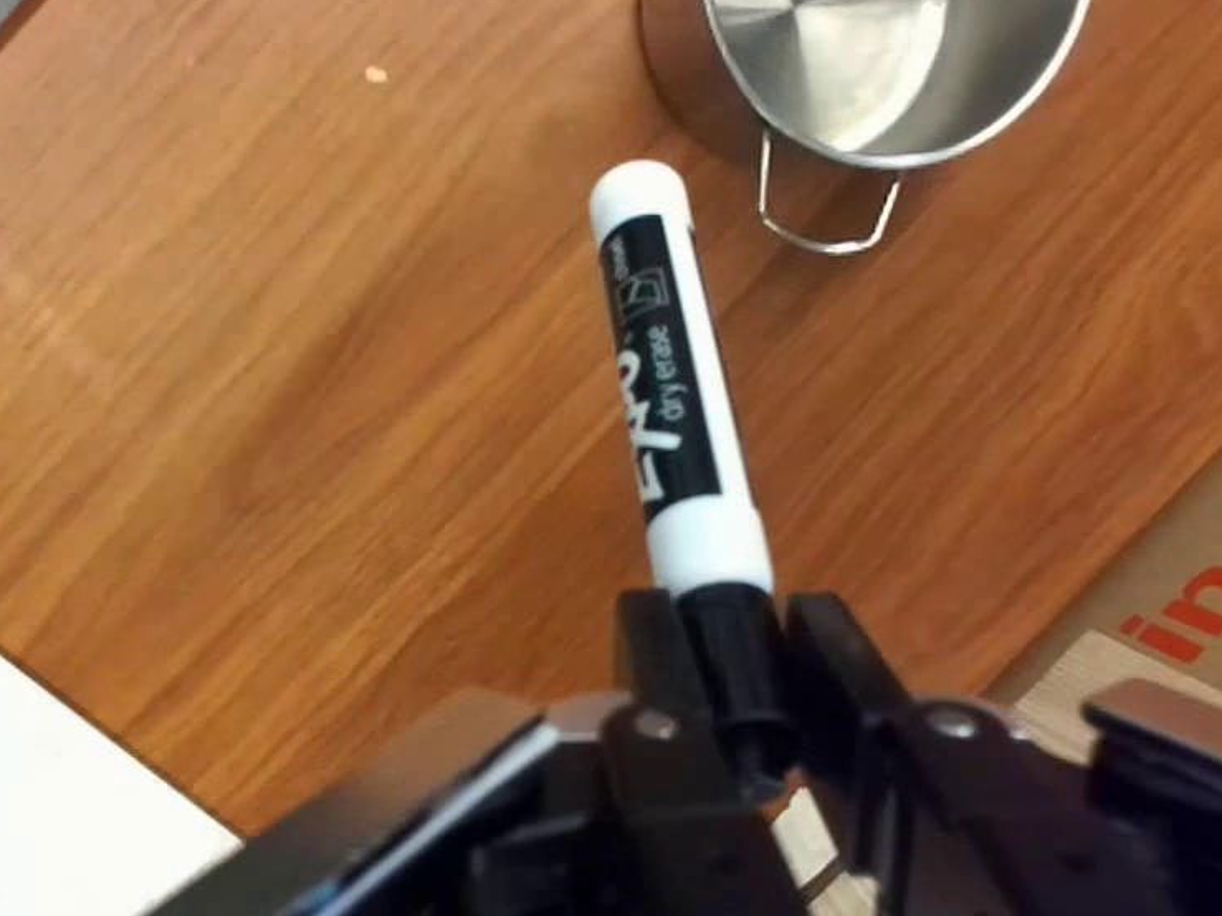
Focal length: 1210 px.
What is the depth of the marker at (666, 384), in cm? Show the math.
Actual size ≈ 1.6 cm
Edge pixels: (623, 394), (722, 373)
Size in pixels = √((722 − 623)² + (394 − 373)²) = 101 px
Distance = focal length × actual size ÷ size in pixels = 1210 × 1.6 ÷ 101 = 19.2 cm
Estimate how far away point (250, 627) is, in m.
0.347
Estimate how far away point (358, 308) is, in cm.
33.2
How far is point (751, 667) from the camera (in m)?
0.159
